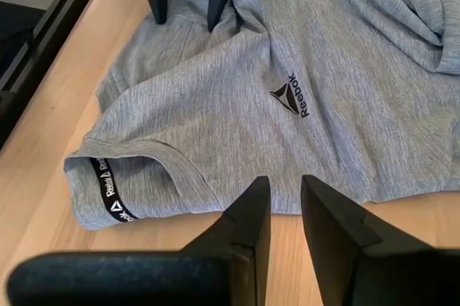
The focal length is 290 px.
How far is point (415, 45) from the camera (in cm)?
26.7
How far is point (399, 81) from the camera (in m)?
0.26
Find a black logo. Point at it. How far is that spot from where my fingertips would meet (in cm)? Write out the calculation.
Where the fingertips would meet: pixel (284, 195), depth ≈ 10.9 cm
Black logo: pixel (287, 97), depth ≈ 23.9 cm
Ahead = object depth − fingertip depth = 23.9 − 10.9 = 13.0 cm
Right of the fingertips ≈ 1.5 cm
Down from the fingertips ≈ -5.8 cm
Straight-line distance = √(ahead² + right² + down²) = √(13.0² + 1.5² + (-5.8)²) = 14.3 cm
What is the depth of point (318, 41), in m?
0.26
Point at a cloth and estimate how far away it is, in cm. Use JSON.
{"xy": [362, 85], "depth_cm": 24.3}
